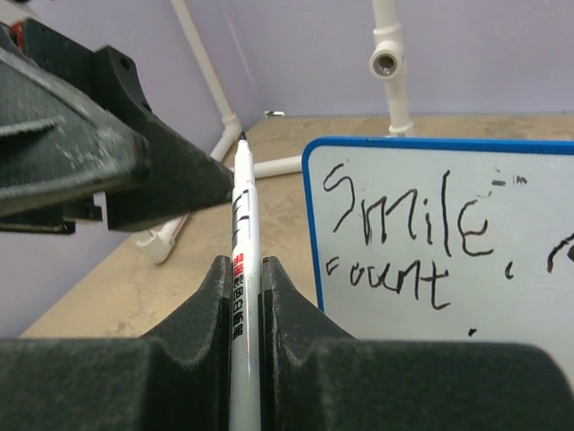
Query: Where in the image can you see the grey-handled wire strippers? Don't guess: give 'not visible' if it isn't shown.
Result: not visible
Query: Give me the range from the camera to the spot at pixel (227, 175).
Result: 17.1 cm
